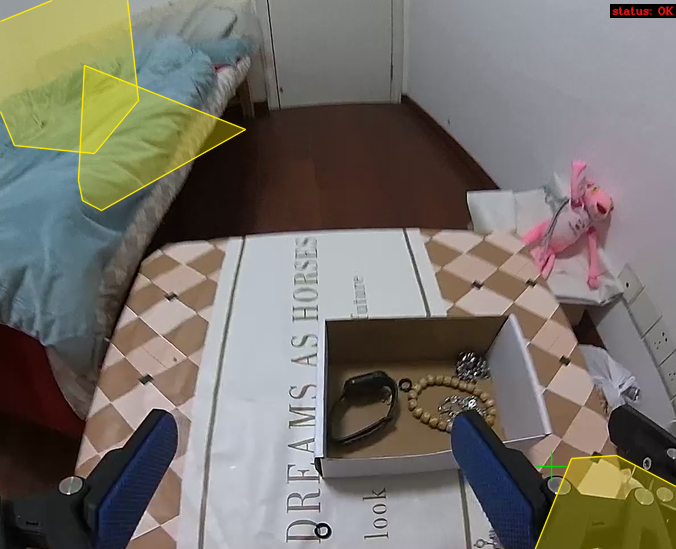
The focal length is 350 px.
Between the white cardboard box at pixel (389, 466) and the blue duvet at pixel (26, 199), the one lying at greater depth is the blue duvet.
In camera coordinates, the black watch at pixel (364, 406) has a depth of 30.5cm.
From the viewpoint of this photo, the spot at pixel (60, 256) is 32.9cm away.
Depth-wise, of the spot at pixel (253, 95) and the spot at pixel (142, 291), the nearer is the spot at pixel (142, 291).
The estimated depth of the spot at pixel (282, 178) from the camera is 148.8cm.
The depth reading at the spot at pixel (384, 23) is 186.4cm.
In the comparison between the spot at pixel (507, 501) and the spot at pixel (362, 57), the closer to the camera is the spot at pixel (507, 501).
